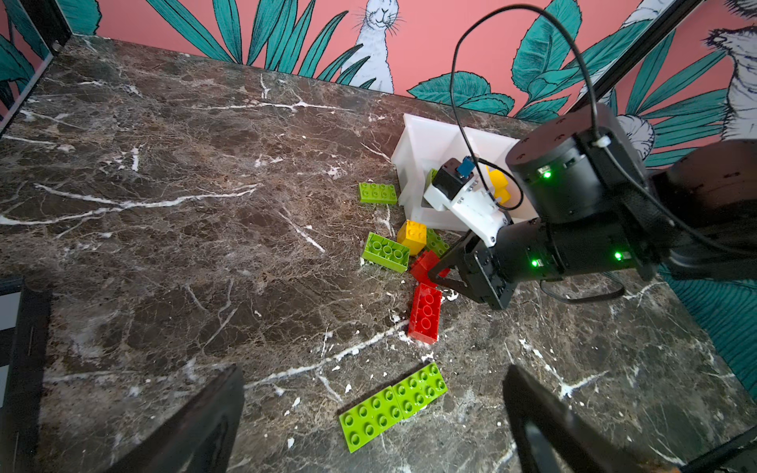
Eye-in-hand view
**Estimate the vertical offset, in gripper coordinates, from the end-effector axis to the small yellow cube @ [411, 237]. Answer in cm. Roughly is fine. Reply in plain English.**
The TCP, moving up or down in the tool frame to center on the small yellow cube @ [411, 237], needs to go 9 cm down.

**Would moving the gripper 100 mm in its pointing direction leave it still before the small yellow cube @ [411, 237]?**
Yes.

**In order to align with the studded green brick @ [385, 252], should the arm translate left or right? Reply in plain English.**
Compared with the jaws, the studded green brick @ [385, 252] is off to the right.

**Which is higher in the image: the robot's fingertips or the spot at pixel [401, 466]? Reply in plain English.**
The robot's fingertips are higher in the image.

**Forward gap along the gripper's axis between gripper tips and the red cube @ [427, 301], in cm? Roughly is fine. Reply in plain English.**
Only counting the approach direction, the red cube @ [427, 301] is forward of the fingertip plane by 22 cm.

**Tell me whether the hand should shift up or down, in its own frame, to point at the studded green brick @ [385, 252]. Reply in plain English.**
In the gripper's own frame, the vertical direction toward the studded green brick @ [385, 252] is down.

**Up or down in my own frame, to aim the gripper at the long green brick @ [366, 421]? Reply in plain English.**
In gripper coordinates, the vertical direction toward the long green brick @ [366, 421] is down.

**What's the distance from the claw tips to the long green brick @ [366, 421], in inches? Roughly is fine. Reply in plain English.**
Measured at the fingertips, my distance to the long green brick @ [366, 421] is 9 in.

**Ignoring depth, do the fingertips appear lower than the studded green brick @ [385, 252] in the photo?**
Yes.

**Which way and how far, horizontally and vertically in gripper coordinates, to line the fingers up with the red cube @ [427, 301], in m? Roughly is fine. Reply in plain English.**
In the tool frame, pointing the fingers straight at the red cube @ [427, 301] calls for a shift of 0.08 m right and 0.16 m down.

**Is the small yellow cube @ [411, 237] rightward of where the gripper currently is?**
Yes.

